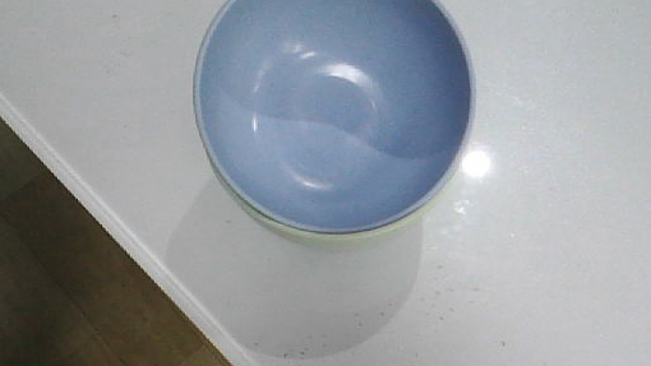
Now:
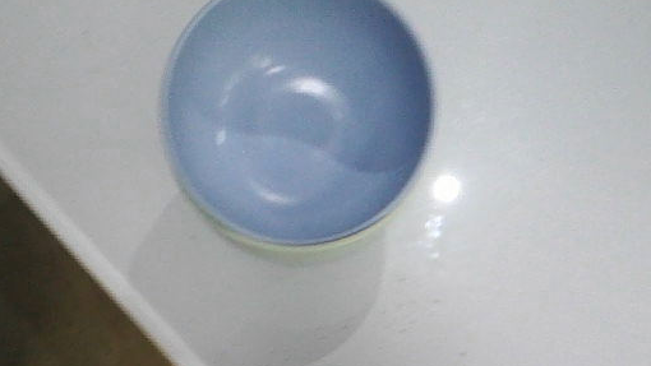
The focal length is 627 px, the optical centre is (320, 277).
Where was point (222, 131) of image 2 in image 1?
[255, 116]
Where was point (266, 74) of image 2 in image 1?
[298, 59]
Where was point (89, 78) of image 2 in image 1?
[124, 61]
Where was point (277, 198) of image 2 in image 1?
[313, 184]
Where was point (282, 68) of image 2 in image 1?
[315, 53]
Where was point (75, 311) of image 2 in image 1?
[110, 280]
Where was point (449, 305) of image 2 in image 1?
[486, 292]
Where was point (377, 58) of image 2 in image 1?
[415, 40]
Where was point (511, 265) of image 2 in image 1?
[549, 251]
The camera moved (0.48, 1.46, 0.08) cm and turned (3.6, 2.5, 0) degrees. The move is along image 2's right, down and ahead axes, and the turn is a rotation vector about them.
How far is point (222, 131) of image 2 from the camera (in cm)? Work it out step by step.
In image 1: (255, 116)
Lens distortion: small
Without the rotation = (255, 116) rotated by (-3.6, -2.5, 0) degrees = (228, 157)
Shift in y = 157 − 131 = 26 px
Pixels from centre = 157 − 277 = -120 px
Depth = (focal length × move down − pixels from centre × move ahead) / shift = (627 × 1.46 − (-120) × 0.08) / 26 = (915.42 − (-9.6)) / 26 = 925.02 / 26 = 35.6 cm
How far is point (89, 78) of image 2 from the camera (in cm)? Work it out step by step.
In image 1: (124, 61)
Lens distortion: small
Without the rotation = (124, 61) rotated by (-3.6, -2.5, 0) degrees = (98, 101)
Shift in y = 101 − 78 = 23 px
Pixels from centre = 101 − 277 = -176 px
Depth = (focal length × move down − pixels from centre × move ahead) / shift = (627 × 1.46 − (-176) × 0.08) / 23 = (915.42 − (-14.08)) / 23 = 929.5 / 23 = 40.4 cm
